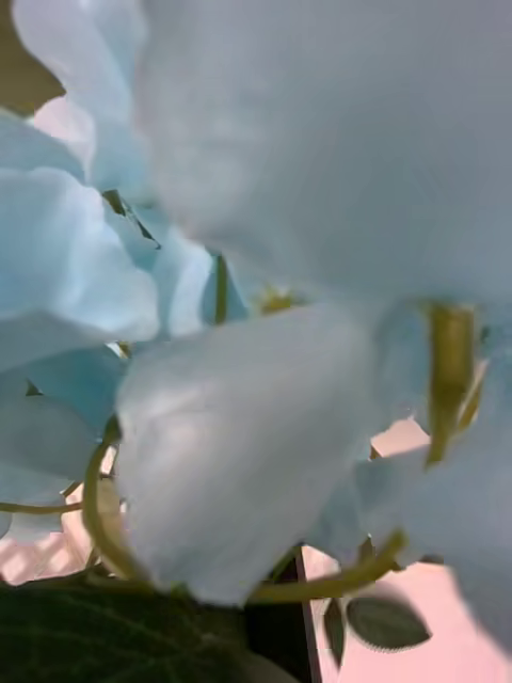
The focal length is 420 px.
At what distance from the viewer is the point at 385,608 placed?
1.150ft

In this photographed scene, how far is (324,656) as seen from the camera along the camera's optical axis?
35.5cm

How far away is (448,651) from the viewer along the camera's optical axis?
0.353 meters

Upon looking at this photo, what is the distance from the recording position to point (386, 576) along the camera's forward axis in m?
0.352

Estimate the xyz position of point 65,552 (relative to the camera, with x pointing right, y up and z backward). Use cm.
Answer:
(-18.4, -20.6, -40.5)

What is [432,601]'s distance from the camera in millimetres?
347

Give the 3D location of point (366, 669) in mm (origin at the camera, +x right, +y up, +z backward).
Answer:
(102, -299, -376)

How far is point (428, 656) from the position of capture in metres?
0.358

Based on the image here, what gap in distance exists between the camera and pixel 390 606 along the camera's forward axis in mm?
352

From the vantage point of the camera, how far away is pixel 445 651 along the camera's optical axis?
13.91 inches

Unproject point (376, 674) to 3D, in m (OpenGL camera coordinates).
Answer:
(0.111, -0.302, -0.375)

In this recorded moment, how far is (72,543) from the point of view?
410mm
